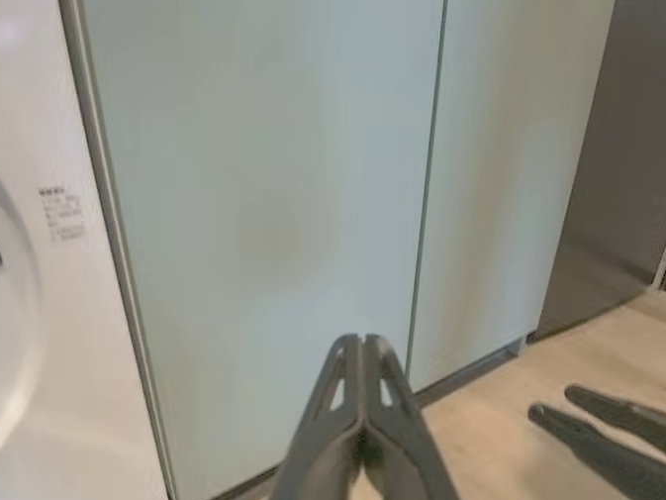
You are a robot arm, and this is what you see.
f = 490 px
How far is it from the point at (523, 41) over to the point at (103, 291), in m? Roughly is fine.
0.62 m.
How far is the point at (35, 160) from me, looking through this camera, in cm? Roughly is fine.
39 cm.
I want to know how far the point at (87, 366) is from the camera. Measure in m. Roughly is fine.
0.46 m.
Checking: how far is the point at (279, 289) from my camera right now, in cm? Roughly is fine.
56 cm.
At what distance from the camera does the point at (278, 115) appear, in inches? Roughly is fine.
19 in.
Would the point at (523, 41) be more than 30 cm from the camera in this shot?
Yes.
